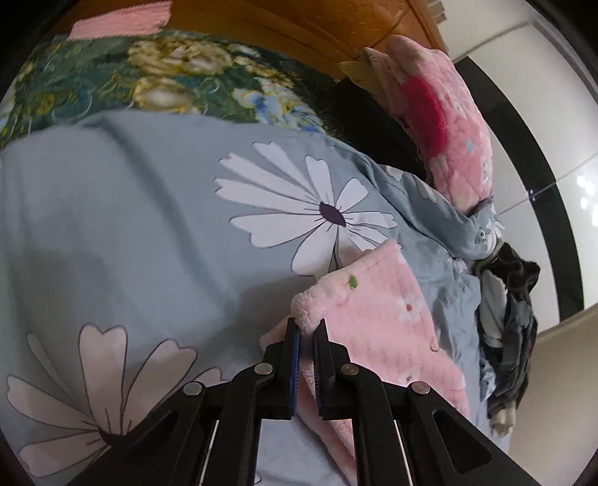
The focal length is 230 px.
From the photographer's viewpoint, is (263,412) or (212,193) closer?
(263,412)

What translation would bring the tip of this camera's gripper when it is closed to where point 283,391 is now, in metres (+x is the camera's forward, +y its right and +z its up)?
(-0.059, -0.006, -0.011)

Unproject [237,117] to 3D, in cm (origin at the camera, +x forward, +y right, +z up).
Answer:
(26.9, -8.9, 20.0)

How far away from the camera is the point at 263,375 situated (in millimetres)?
74

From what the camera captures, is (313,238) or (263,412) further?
(313,238)

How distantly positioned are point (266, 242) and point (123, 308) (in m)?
0.113

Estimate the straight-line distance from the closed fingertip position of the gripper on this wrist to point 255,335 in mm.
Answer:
34

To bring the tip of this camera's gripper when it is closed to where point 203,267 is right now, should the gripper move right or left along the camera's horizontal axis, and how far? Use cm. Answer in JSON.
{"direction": "left", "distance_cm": 6.1}

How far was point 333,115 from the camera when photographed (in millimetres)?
461

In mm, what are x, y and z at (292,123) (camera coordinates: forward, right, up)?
(349, -14, 238)

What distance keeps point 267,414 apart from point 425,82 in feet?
1.584

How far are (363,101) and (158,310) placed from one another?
0.622m

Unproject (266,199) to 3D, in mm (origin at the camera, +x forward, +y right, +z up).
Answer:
(193, -30, 53)

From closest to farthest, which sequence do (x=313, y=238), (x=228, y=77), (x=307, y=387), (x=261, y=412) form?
(x=261, y=412)
(x=307, y=387)
(x=313, y=238)
(x=228, y=77)

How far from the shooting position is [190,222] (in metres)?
0.140

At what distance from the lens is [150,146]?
0.132 meters

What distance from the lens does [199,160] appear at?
0.526 ft

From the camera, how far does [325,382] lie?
77mm

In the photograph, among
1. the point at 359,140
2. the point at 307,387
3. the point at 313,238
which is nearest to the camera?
the point at 307,387

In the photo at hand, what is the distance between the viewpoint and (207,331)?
4.83 inches

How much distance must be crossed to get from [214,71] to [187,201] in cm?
32.3

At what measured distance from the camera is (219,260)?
0.478 ft

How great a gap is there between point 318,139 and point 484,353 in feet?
1.925

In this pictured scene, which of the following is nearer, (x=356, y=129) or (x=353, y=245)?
(x=353, y=245)

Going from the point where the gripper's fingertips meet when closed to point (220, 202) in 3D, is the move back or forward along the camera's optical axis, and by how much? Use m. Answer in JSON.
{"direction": "forward", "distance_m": 0.031}

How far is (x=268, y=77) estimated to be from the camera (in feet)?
1.199

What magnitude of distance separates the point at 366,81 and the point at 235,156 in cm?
48.3
